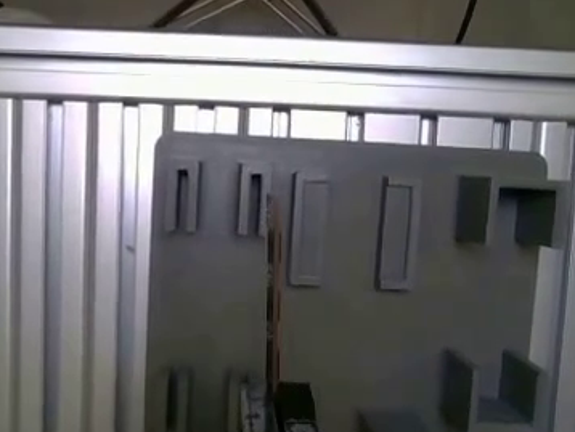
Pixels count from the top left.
depth of the spot at (x=228, y=111)
a) 158.5 cm b) 33.5 cm c) 94.5 cm d) 56.3 cm
b
The grey tray located at (x=350, y=354) is how far from the camera?
a) 34.4 cm b) 16.9 cm
a
Can you tell how far the spot at (x=556, y=227) is from the camera?
a) 31.4 cm b) 59.1 cm c) 16.7 cm
a
